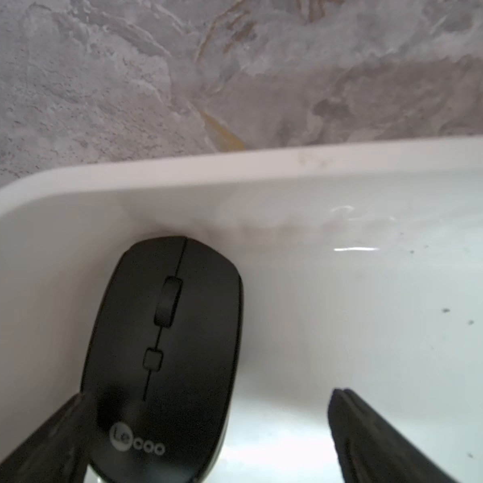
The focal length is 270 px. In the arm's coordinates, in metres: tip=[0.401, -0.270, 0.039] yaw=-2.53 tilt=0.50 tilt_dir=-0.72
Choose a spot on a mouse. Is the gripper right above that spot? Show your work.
Mouse: at (162, 356)
Going straight down, the gripper lands at: (213, 400)
Gap right in the image ≈ -0.017 m
Gap up in the image ≈ 0.016 m
Image right, in the arm's axes = (cos(yaw), sin(yaw)) = (cos(-2.53), sin(-2.53)) = (-0.819, -0.574)
Image up, in the arm's axes = (-sin(yaw), cos(yaw)) = (0.574, -0.819)
Move = gap right · image right + gap up · image up = -0.017 · (-0.819, -0.574) + 0.016 · (0.574, -0.819) = (0.023, -0.003) m
Target = tip + move = (0.401, -0.270) + (0.023, -0.003) = (0.424, -0.273) m
Distance to move = √(0.023² + (-0.003)²) = 0.023 m
Lined up (within 0.02 m)? 0.023 ≥ 0.02, so no
